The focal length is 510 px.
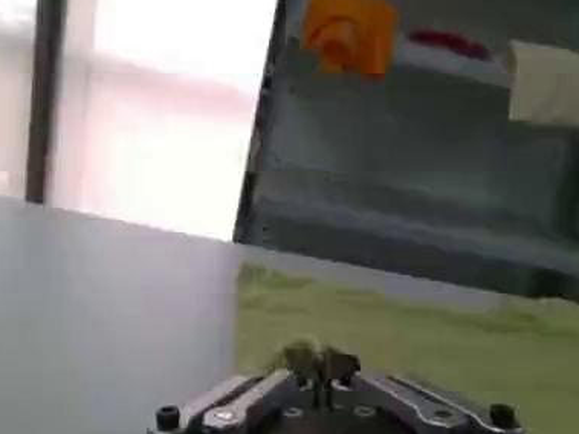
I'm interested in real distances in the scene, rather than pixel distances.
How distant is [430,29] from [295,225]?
0.65 metres

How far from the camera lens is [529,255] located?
3.714 ft

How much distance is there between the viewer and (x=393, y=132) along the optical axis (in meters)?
1.43

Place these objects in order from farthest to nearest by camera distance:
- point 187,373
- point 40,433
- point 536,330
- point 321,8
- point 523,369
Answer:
point 321,8
point 536,330
point 523,369
point 187,373
point 40,433

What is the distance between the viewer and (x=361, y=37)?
100.1 cm

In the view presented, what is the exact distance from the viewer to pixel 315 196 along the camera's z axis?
3.823 ft

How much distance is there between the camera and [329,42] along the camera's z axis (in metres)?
1.00

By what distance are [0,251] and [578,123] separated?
43.40 inches

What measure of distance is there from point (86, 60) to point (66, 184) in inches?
15.86

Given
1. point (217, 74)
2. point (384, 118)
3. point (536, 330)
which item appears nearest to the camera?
point (536, 330)

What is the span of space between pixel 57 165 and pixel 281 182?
34.28 inches

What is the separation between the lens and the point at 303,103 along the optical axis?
1.40 metres

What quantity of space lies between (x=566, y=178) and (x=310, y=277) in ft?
4.18

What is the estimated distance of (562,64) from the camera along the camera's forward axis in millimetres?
1051

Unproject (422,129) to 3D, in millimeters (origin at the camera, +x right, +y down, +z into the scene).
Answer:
(374, -246, 1430)

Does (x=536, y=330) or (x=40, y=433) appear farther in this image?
(x=536, y=330)

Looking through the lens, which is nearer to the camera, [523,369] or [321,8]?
[523,369]

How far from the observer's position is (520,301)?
0.55 metres

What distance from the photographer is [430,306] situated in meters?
0.48

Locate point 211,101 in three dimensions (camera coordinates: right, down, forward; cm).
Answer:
(-24.3, -35.9, 159.2)

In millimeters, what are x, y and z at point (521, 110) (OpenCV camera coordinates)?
(484, -221, 1058)

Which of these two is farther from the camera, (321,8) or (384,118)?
(384,118)

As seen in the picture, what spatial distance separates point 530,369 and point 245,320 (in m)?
0.23
